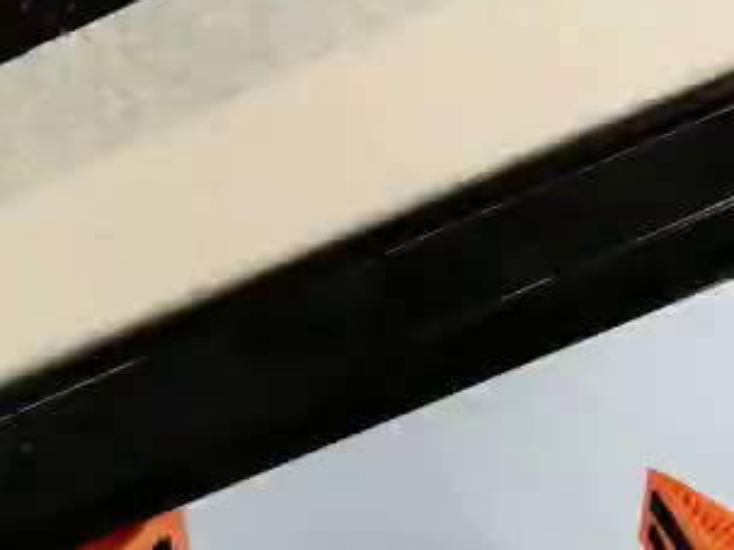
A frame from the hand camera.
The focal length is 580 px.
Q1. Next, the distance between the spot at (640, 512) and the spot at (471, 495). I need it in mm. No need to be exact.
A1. 281

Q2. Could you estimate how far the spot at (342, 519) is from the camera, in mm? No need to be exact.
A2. 916

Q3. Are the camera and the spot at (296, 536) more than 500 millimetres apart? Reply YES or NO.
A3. YES

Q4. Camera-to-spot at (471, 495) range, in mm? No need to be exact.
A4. 897

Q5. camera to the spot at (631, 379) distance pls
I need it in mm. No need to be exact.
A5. 886

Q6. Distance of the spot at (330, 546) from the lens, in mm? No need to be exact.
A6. 914

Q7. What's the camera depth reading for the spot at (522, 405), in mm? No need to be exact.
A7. 895

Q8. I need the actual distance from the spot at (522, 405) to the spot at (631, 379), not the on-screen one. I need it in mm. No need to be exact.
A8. 180

